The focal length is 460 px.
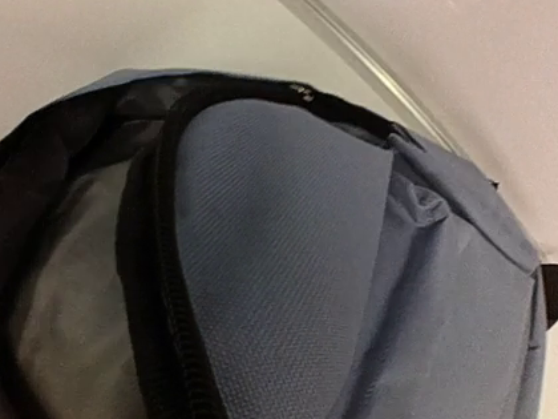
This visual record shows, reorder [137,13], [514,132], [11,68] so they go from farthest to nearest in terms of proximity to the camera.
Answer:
[514,132]
[137,13]
[11,68]

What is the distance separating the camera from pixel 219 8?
359mm

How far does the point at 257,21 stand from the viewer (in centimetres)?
36.9

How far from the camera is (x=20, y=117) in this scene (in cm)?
27.8

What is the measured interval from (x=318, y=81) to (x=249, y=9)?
87mm

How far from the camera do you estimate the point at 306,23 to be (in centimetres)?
39.1

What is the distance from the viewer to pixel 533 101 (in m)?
0.349

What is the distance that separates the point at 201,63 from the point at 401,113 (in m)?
0.187

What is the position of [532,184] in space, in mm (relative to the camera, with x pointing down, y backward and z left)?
(-26, -413, -254)

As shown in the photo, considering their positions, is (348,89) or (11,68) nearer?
(11,68)

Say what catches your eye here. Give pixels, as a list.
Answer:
- open bag (362, 298)

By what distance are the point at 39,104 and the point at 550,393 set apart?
54.0cm

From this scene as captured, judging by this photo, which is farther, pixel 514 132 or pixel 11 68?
pixel 514 132

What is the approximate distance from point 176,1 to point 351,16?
0.164m

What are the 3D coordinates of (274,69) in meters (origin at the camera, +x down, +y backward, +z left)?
(-0.114, -0.362, 0.003)

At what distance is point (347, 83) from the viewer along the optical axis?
1.273 feet

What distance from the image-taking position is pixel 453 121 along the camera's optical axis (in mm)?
424

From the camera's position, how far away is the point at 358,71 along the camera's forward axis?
1.308ft
